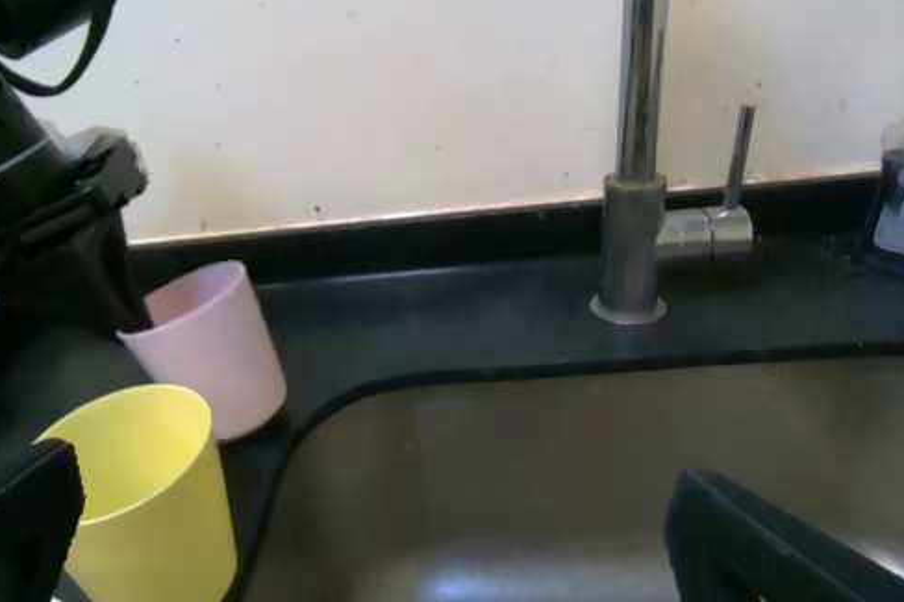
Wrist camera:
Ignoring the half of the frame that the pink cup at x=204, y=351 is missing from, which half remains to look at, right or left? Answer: Left.
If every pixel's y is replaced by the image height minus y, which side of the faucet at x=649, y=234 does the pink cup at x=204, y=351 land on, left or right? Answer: Left.
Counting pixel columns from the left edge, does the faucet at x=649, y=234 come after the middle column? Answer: Yes.
